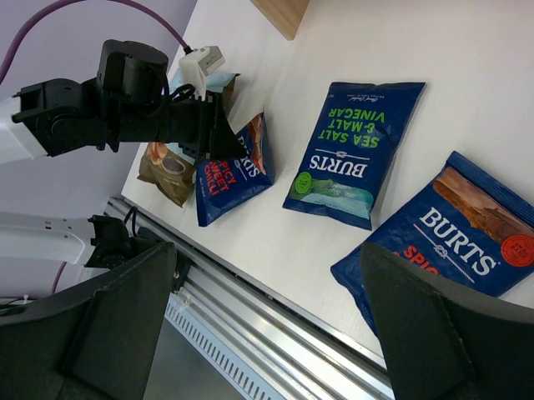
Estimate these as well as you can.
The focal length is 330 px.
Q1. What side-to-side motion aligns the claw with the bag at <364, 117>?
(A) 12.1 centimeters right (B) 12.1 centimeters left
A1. (A) 12.1 centimeters right

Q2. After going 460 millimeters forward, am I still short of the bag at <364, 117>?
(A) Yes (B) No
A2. (B) No

